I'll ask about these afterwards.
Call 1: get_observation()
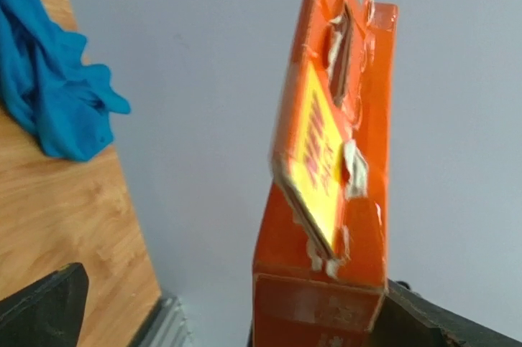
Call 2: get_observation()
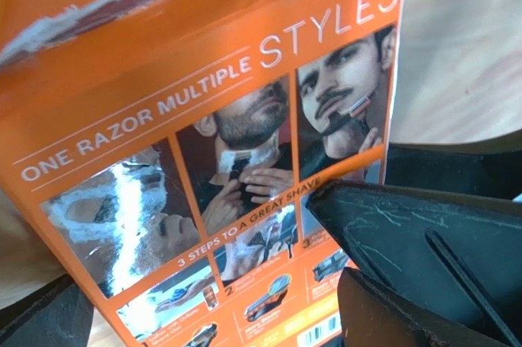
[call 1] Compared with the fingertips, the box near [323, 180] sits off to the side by 20mm to the right.
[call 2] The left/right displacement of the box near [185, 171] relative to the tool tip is 7mm to the left.
